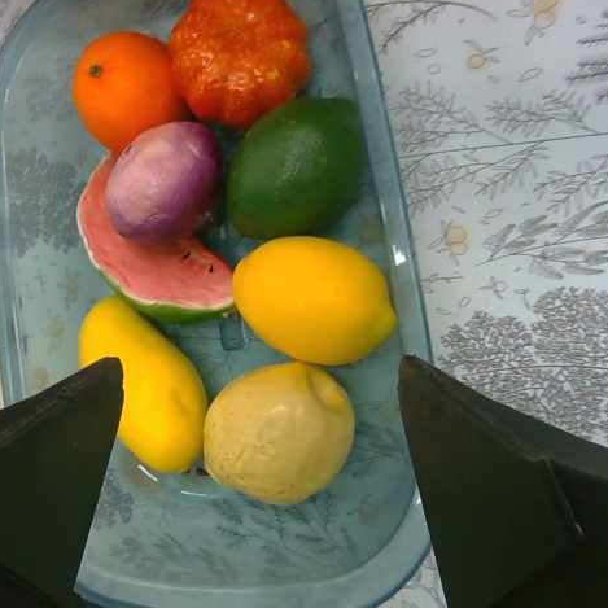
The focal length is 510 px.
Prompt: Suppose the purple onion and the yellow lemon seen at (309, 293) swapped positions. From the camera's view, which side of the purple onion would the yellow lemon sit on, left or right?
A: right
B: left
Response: B: left

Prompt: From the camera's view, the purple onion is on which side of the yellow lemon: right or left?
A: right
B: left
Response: B: left

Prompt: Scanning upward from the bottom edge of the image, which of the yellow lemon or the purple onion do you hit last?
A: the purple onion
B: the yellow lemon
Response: A: the purple onion

